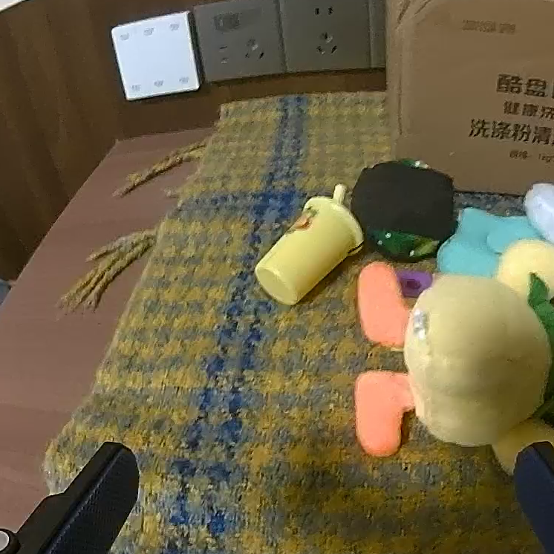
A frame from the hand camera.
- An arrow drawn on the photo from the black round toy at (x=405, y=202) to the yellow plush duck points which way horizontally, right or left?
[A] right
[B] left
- A
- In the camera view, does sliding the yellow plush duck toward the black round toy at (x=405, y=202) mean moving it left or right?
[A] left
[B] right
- A
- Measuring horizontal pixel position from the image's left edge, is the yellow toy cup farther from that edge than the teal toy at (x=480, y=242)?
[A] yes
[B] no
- B
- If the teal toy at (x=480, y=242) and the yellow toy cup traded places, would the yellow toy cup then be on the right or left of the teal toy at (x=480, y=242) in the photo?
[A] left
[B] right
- B
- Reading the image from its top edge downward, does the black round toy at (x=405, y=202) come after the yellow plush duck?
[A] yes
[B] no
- B
